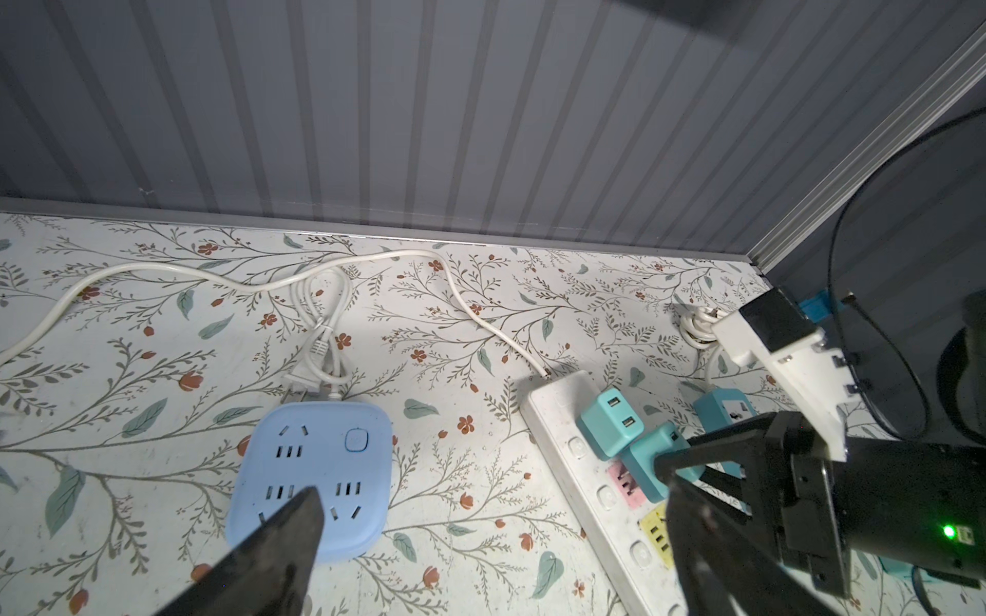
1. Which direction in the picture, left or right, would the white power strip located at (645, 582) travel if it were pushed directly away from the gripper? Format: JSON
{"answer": "right"}
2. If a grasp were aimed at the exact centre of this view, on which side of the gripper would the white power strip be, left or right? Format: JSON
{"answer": "right"}
